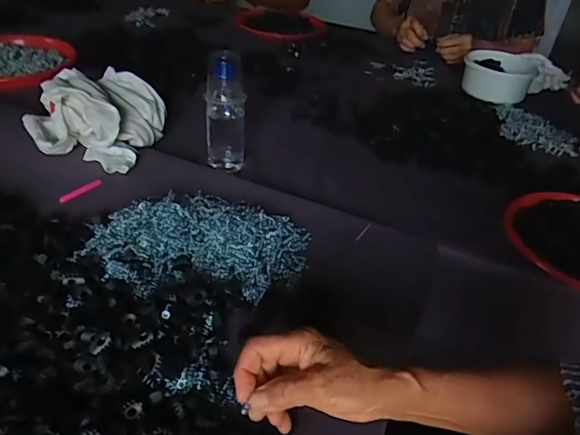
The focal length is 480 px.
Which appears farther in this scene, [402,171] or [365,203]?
[402,171]

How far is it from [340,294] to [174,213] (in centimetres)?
23.4

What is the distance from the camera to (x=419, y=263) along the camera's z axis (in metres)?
0.665

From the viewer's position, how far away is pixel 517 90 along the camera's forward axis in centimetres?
106.8

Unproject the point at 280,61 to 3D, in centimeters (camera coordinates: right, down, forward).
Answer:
(-2.5, -41.5, 126.7)

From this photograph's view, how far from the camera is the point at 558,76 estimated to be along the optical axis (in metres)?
1.185

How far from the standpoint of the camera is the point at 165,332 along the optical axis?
0.455m

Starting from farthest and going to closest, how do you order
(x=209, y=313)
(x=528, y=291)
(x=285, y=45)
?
1. (x=285, y=45)
2. (x=528, y=291)
3. (x=209, y=313)

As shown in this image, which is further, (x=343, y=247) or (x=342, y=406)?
(x=343, y=247)

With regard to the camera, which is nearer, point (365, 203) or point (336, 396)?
point (336, 396)

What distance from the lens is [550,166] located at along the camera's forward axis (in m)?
0.880

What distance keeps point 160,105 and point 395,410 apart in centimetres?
63.1

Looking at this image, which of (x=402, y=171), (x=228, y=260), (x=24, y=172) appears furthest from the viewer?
(x=402, y=171)

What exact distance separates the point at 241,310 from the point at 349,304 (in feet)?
0.438

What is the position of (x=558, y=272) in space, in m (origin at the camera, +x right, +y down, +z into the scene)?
(0.348, 0.072, 0.613)

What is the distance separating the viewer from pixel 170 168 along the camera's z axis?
740 millimetres

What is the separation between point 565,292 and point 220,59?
564 mm

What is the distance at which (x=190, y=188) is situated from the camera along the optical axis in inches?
27.43

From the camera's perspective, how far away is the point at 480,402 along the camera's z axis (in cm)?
37.4

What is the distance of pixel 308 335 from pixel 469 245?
393mm

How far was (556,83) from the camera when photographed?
1200 mm

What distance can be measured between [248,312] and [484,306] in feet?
1.142

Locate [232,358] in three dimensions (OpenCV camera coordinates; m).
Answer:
(-0.059, 0.144, 0.491)
